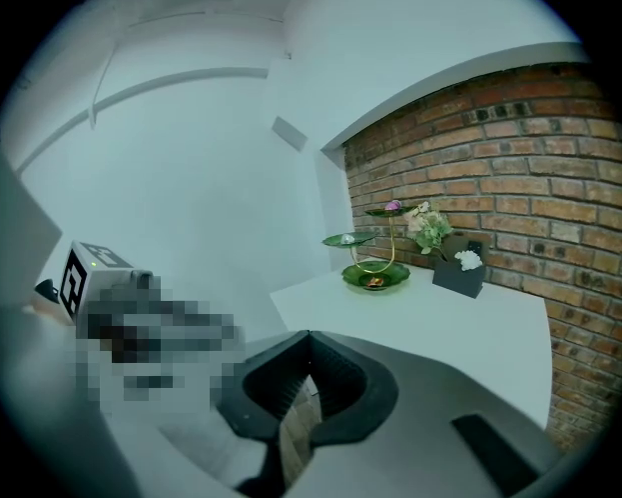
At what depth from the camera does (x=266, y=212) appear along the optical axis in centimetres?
82.9

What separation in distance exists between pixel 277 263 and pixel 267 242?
13.7 cm

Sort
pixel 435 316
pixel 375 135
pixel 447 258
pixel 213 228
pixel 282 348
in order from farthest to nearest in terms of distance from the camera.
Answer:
pixel 213 228 > pixel 375 135 > pixel 447 258 > pixel 435 316 > pixel 282 348

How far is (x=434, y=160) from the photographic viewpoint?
426 millimetres

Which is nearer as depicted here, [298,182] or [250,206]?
[250,206]

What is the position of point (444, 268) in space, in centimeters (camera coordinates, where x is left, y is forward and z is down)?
(-43.3, 39.2, 5.8)

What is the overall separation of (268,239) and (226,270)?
0.29 meters

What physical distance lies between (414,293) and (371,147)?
0.69 meters

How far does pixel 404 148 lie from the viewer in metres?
0.52

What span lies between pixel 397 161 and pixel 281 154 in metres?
0.65

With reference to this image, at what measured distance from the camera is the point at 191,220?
2.197 feet

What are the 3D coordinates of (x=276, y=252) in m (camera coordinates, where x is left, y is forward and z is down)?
(0.205, 0.873, 0.020)

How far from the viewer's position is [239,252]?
78.7 cm

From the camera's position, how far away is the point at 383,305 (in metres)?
0.40

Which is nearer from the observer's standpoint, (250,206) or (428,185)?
(428,185)

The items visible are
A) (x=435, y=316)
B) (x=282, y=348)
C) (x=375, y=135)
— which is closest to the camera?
(x=282, y=348)

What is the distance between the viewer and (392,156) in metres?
0.57

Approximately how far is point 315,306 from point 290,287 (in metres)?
0.20

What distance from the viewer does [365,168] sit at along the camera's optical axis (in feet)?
2.39

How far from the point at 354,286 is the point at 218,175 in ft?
2.85

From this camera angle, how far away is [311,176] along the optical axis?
0.83 metres

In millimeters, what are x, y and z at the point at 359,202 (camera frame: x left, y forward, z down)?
(-281, 833, -269)
